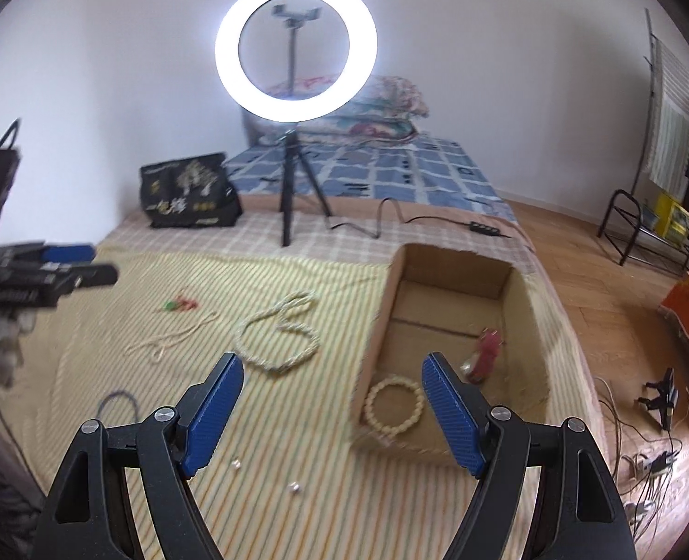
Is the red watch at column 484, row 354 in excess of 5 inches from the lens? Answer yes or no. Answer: yes
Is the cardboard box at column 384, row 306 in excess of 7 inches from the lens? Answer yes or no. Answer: yes
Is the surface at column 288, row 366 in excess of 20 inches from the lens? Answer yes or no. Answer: no
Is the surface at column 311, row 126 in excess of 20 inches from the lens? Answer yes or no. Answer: yes
